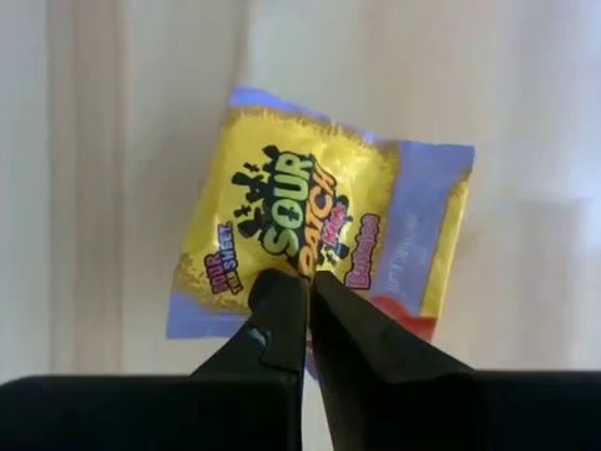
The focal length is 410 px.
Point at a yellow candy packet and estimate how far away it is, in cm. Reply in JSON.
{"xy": [332, 199], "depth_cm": 11.7}
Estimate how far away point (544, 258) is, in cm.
16.1
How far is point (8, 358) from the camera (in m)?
0.145
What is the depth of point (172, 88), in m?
0.145
